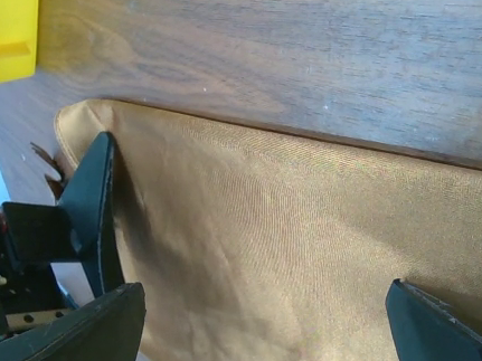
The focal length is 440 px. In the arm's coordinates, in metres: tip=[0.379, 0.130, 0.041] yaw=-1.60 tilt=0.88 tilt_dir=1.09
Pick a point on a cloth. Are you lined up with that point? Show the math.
Cloth: pixel (267, 241)
Where the gripper would land if lowered vertically: (334, 253)
Offset right in the image ≈ -0.040 m
Offset up in the image ≈ -0.012 m, after correcting for the viewing angle (in raw pixels, the point is above the landing spot)
Image right, in the arm's axes = (cos(yaw), sin(yaw)) = (cos(-1.60), sin(-1.60)) = (-0.029, -1.000)
Image up, in the arm's axes = (-sin(yaw), cos(yaw)) = (1.000, -0.029)
Move = offset right · image right + offset up · image up = -0.040 · (-0.029, -1.000) + (-0.012) · (1.000, -0.029) = (-0.011, 0.040) m
Goal = tip + move = (0.379, 0.130) + (-0.011, 0.040) = (0.368, 0.170) m
Length of the move = √((-0.011)² + 0.040²) = 0.041 m
Lined up (within 0.02 m)? 0.041 ≥ 0.02, so no
